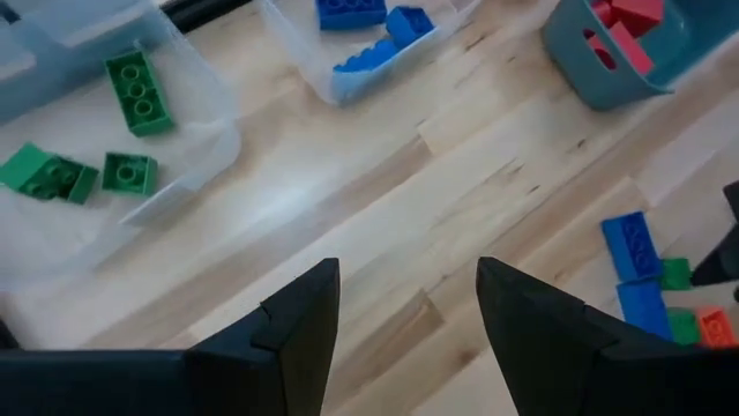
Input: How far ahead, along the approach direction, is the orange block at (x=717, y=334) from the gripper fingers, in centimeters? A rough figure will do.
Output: Approximately 21 cm.
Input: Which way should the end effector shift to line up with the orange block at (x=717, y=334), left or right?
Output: Right.
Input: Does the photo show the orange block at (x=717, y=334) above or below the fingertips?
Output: Below.
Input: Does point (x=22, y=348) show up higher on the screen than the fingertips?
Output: No.
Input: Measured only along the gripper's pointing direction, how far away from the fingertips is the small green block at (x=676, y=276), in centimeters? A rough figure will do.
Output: Approximately 23 cm.
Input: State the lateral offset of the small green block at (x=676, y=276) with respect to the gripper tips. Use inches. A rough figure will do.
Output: 12 in to the right.
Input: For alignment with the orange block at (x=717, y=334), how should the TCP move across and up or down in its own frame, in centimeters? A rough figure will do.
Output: 33 cm to the right, 19 cm down.
